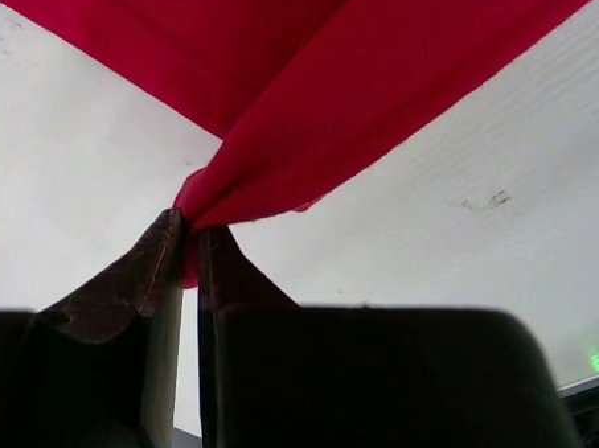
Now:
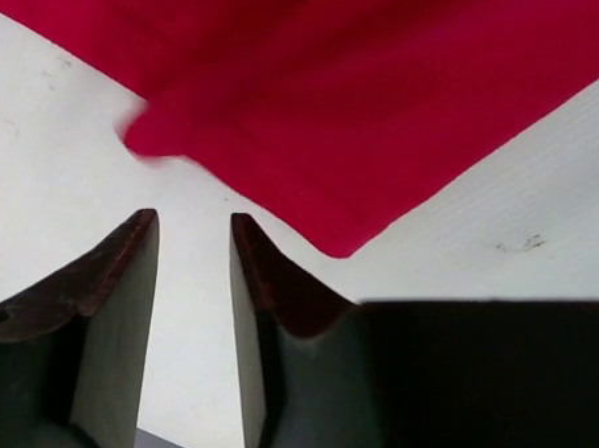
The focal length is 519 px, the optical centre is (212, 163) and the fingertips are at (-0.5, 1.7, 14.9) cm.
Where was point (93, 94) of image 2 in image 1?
[47, 57]
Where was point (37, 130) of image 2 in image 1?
out of view
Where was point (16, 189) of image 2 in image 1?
out of view
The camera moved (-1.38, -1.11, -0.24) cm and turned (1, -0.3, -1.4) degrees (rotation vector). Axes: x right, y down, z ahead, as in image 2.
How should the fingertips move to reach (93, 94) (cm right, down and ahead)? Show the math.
Match in image 1: (47, 57)
Lens distortion: small
Corrected for the turn = (47, 57) rotated by (-1, 0.3, 1.4) degrees = (53, 63)
Disparity in x = 53 - 93 = -40 px
Pixels from centre = 53 - 212 = -159 px
Depth = (focal length * move right - pixels from centre * move ahead) / disparity = (519 * (-1.38) - (-159) * (-0.24)) / (-40) = (-716.22 - 38.16) / (-40) = -754.38 / (-40) = 18.9 cm
Right of the camera = (x - centre x) * depth / focal length = (93 - 212) * 18.9 / 519 = -4.3 cm
Down from the camera = (y - centre y) * depth / focal length = (94 - 163) * 18.9 / 519 = -2.5 cm
Offset = (right, down, depth) - fingertips = (-4.3, -2.5, 18.9) - (-0.5, 1.7, 14.9) = (-3.8, -4.2, 4.0) cm
Between the fingers? no
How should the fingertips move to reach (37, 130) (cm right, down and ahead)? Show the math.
Match in image 1: out of view, so can't triangulate
Depth by eye ≈ 20.1 cm
Right of the camera = (x - centre x) * depth / focal length = (37 - 212) * 20.1 / 519 = -6.8 cm
Down from the camera = (y - centre y) * depth / focal length = (130 - 163) * 20.1 / 519 = -1.3 cm
Offset = (right, down, depth) - fingertips = (-6.8, -1.3, 20.1) - (-0.5, 1.7, 14.9) = (-6.3, -3.0, 5.2) cm
Between the fingers? no
